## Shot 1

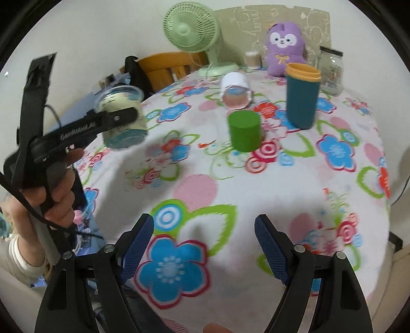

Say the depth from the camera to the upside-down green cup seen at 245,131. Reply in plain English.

The distance between the lens and the upside-down green cup seen at 245,131 is 8.0 inches.

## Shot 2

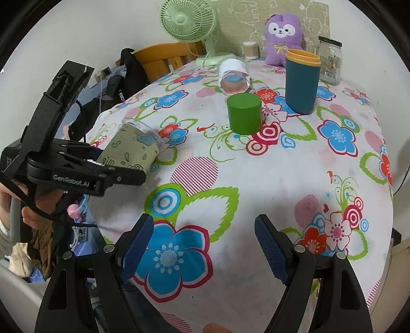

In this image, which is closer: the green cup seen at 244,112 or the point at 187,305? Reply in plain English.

Of the green cup seen at 244,112 and the point at 187,305, the lower depth value goes to the point at 187,305.

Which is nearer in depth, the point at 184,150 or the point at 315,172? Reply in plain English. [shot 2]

Of the point at 184,150 and the point at 315,172, the camera is closer to the point at 315,172.

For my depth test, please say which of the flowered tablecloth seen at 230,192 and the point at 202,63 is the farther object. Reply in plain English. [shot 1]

Of the flowered tablecloth seen at 230,192 and the point at 202,63, the more distant from the viewpoint is the point at 202,63.

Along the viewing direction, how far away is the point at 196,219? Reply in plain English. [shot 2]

The point at 196,219 lies at roughly 6.4 inches from the camera.

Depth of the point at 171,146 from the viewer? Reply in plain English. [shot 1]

The camera is separated from the point at 171,146 by 11.0 inches.

